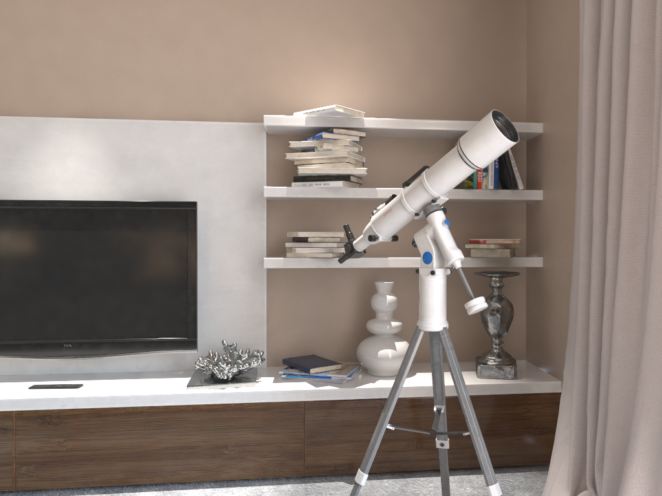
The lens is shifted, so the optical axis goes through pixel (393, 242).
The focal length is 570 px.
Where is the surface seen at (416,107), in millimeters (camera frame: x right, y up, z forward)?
(116, 692, 2915)

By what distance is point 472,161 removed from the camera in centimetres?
168

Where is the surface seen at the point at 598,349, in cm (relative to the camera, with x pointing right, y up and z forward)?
(66, -35, 184)

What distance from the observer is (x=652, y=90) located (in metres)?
1.63

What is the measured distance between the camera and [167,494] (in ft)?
7.47

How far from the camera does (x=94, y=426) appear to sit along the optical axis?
230cm

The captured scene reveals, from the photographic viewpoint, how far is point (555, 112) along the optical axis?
103 inches

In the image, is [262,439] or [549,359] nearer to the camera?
[262,439]

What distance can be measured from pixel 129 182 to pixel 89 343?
76cm

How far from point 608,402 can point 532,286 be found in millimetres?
1291

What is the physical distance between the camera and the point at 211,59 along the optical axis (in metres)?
2.78

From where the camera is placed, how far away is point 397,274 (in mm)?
2907

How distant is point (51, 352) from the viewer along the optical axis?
2.53m

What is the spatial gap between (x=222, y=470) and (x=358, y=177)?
4.66 ft

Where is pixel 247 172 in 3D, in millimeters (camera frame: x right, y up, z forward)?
(-711, 339, 2765)

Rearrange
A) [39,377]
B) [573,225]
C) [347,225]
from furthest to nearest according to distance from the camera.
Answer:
[39,377] > [573,225] > [347,225]

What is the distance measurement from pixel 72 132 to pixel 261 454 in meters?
1.72

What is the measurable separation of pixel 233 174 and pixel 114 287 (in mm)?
744

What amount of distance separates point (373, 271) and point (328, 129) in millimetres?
754

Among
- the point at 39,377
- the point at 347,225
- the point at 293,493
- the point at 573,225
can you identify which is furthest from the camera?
the point at 39,377

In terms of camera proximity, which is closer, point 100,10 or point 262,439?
point 262,439

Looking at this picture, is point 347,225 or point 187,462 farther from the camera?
point 187,462

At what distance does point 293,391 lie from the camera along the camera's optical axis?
7.88ft
